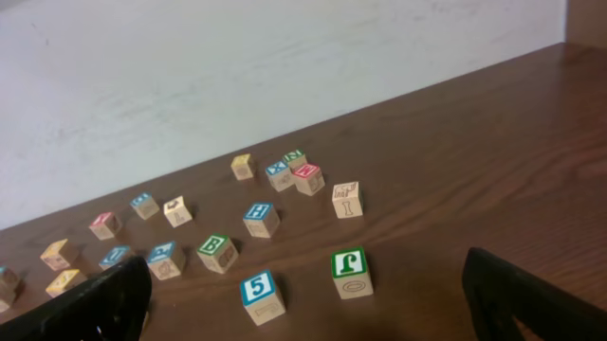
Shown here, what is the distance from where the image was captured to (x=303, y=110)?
24.14 inches

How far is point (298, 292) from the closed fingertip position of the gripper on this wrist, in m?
0.218

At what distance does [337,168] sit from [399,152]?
0.094m

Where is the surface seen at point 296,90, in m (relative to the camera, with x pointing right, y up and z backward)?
(-0.008, 0.152, -0.593)

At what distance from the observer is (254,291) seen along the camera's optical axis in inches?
10.78

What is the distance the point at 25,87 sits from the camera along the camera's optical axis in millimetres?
537

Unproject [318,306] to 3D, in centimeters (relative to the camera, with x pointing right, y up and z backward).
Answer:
(1.6, -12.4, -27.7)

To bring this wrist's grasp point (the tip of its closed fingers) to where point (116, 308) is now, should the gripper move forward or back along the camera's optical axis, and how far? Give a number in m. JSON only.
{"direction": "back", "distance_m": 0.017}

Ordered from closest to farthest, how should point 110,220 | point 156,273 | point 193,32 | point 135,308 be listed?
point 135,308, point 156,273, point 110,220, point 193,32

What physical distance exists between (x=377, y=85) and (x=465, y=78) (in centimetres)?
17.1

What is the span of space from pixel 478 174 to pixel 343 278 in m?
0.215

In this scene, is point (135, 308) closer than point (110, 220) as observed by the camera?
Yes

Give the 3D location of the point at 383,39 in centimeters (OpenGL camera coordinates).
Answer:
(15.3, 24.0, -56.6)

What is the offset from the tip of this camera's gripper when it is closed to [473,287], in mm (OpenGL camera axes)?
(51, 0, 5)

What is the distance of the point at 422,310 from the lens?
24.5cm

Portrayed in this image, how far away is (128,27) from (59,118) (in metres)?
0.223

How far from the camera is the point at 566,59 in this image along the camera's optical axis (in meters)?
0.535

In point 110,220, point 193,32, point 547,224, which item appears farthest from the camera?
point 193,32

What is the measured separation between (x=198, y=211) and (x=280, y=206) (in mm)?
143

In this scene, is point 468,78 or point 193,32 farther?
point 468,78

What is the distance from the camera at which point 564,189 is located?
0.303m

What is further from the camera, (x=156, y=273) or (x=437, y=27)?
(x=437, y=27)

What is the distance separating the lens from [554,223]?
27.6 centimetres

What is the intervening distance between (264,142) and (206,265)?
12.66 inches

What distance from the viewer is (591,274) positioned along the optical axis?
0.755 feet

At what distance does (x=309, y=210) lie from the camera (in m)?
0.397

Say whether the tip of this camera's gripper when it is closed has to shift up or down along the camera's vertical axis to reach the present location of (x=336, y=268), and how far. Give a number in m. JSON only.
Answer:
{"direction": "down", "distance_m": 0.052}
